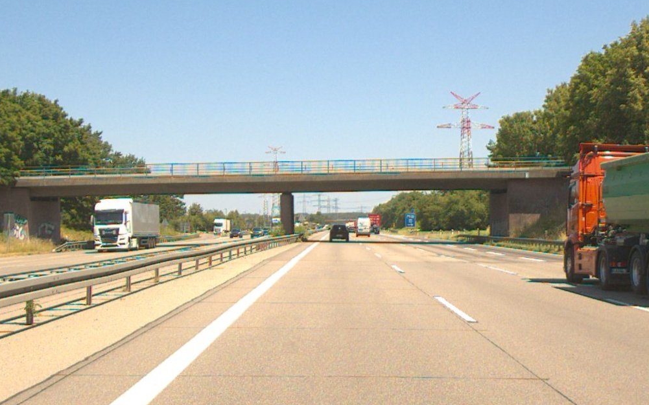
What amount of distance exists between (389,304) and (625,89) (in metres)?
59.7

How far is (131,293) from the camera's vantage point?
23818mm

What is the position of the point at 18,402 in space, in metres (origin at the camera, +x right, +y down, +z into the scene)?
(-2.61, 1.64, 9.05)

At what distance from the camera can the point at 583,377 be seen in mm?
10707

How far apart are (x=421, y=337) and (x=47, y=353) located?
500 centimetres

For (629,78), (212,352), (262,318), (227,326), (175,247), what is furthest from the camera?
(629,78)

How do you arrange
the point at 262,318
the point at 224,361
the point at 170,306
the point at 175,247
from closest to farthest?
1. the point at 224,361
2. the point at 262,318
3. the point at 170,306
4. the point at 175,247

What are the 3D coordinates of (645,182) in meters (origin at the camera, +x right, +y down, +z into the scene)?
(7.16, -0.42, 23.08)

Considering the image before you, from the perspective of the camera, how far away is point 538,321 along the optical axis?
17.1m

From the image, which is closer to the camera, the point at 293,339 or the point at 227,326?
the point at 293,339

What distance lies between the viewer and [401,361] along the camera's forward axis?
11.9m

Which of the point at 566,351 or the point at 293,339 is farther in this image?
the point at 293,339

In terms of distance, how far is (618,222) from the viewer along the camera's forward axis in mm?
28190

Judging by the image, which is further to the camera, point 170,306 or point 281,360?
point 170,306

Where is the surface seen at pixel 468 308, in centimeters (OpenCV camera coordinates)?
(269, 190, 1948)

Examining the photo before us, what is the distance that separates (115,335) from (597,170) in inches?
682

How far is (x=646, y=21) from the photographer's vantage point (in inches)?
3009

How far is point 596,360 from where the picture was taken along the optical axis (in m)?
12.1

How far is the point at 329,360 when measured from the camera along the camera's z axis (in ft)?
39.2

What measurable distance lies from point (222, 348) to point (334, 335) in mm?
2154

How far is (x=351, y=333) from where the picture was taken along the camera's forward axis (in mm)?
14882

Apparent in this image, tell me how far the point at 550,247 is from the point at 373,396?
61.6m

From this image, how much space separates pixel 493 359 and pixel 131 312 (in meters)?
8.24
